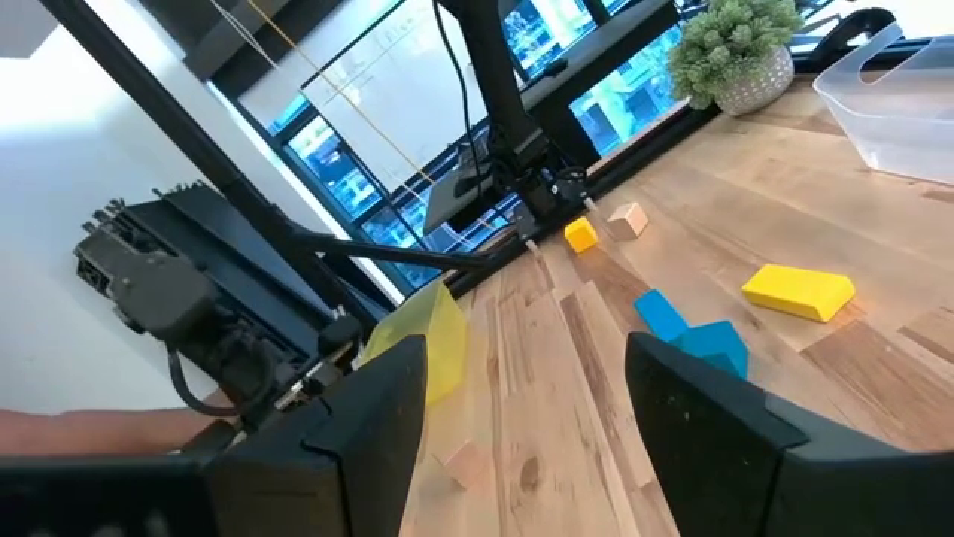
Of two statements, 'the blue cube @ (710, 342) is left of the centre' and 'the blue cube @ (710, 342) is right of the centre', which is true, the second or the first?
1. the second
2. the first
1. the second
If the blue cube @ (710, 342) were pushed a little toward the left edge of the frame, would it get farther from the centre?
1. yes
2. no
2. no
